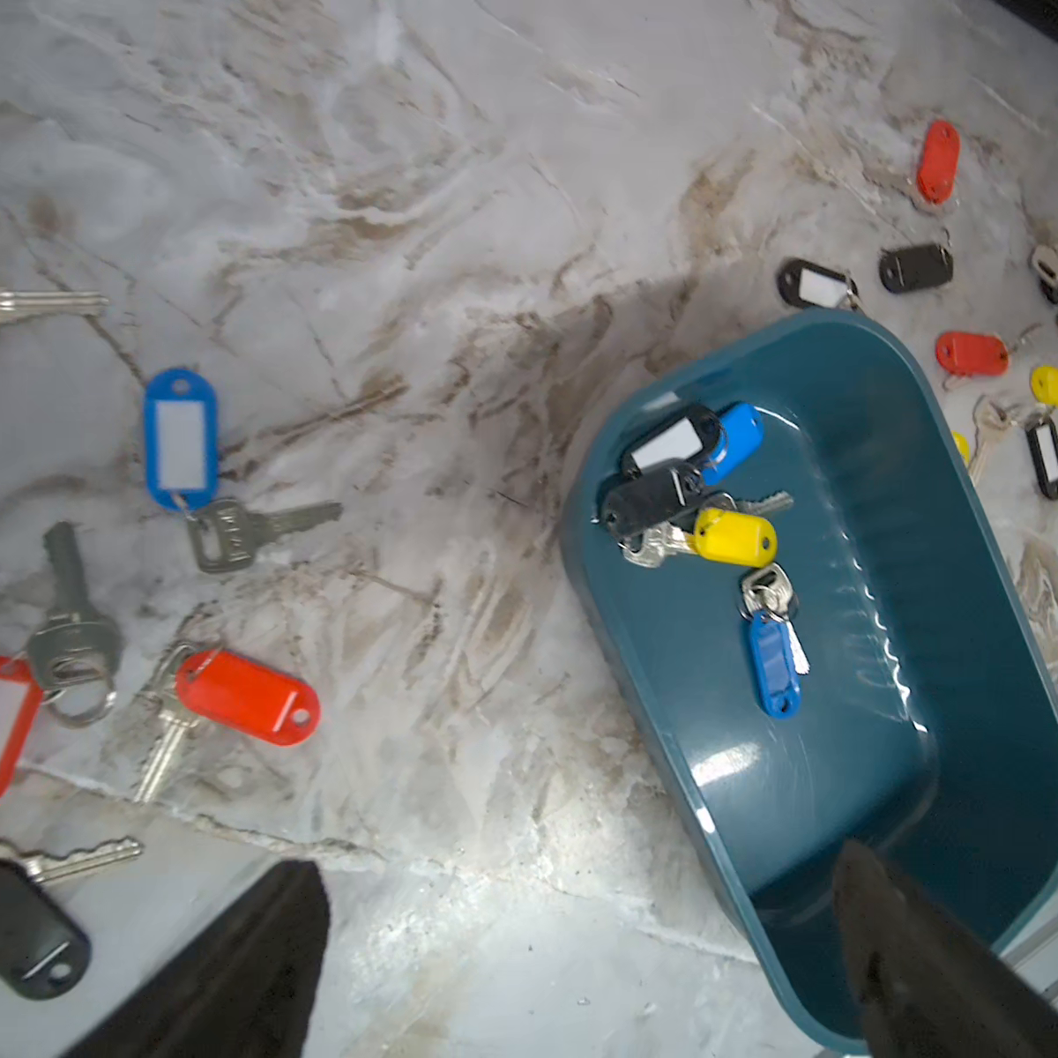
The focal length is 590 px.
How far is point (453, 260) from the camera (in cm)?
25.0
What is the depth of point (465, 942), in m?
0.23
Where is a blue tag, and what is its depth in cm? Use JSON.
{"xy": [182, 460], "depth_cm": 21.1}
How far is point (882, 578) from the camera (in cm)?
29.2
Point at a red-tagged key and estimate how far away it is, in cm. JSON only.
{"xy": [235, 692], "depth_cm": 21.0}
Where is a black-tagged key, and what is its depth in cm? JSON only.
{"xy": [1, 912], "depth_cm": 18.8}
